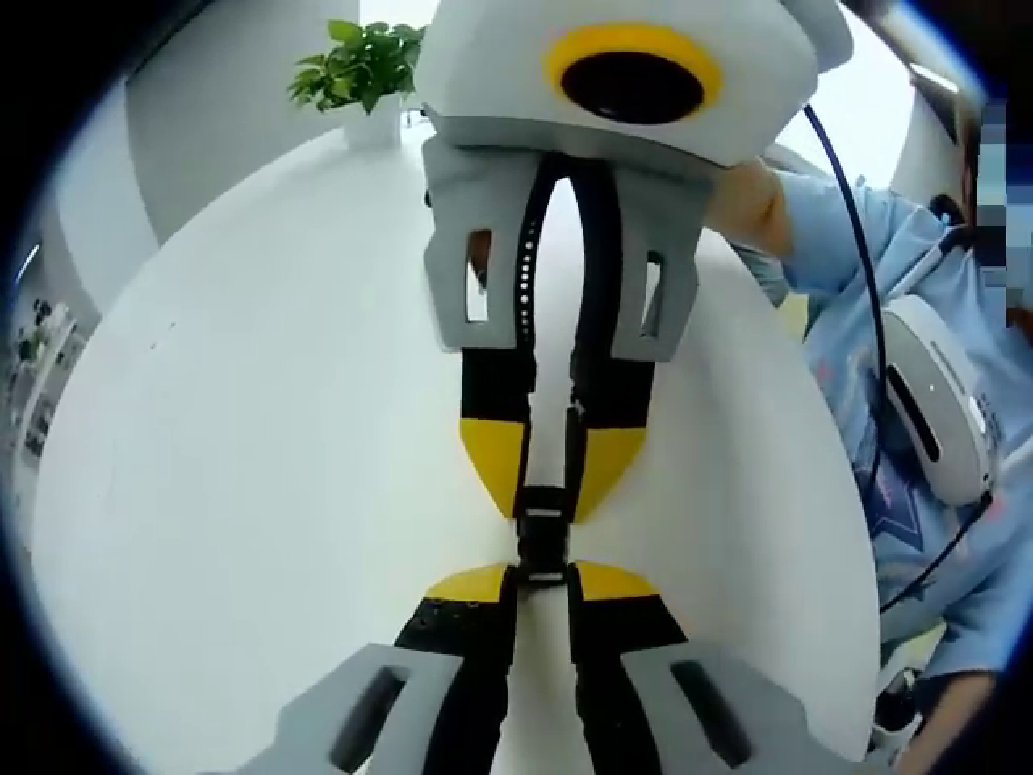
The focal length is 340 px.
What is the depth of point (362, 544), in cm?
12.9
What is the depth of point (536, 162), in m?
0.07
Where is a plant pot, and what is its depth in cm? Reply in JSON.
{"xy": [372, 136], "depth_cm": 51.0}
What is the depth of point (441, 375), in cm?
18.3
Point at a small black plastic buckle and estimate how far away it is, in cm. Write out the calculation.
Pixel: (543, 520)
Edge pixels: (518, 536), (567, 536)
Span in the image = 567 − 518 = 49 px
Actual span ≈ 1.9 cm
Distance = focal length × actual span / span in the image = 340 × 1.9 / 49 = 13.2 cm
